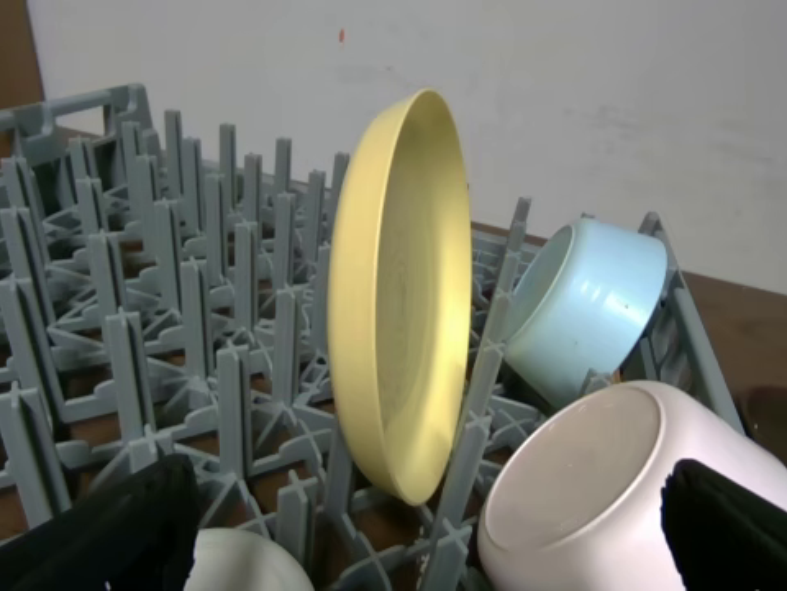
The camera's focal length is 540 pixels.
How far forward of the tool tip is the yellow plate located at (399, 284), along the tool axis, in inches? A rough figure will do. Approx. 7 in.
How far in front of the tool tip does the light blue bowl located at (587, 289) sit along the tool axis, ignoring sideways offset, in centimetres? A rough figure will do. 18 cm ahead.
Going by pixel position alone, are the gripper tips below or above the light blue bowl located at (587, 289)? In the image, the gripper tips are below the light blue bowl located at (587, 289).
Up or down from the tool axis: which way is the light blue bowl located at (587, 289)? It's down.
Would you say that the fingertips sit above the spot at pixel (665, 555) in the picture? Yes.
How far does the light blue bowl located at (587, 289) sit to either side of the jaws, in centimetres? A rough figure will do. Approximately 8 cm to the right.
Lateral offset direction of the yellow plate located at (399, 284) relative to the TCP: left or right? Going by the photo, left.
